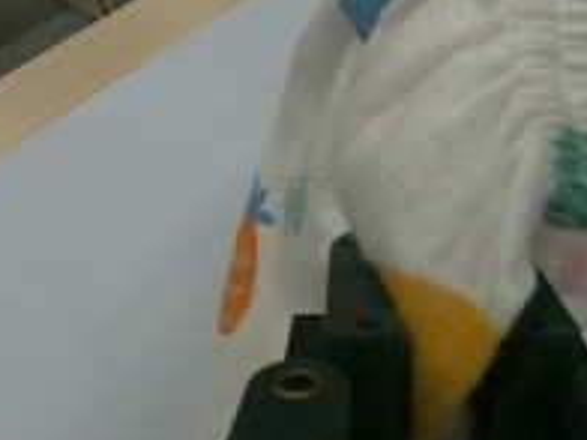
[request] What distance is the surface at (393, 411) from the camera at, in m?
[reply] Looks like 0.077 m.
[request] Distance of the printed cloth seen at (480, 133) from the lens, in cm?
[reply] 7.9 cm, roughly.
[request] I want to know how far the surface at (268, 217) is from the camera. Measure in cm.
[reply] The depth is 14.9 cm.
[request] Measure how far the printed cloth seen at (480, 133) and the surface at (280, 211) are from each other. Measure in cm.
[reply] Somewhere around 6.8 cm.
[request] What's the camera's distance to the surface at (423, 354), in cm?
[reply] The depth is 8.1 cm.
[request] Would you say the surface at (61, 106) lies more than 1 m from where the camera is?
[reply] no
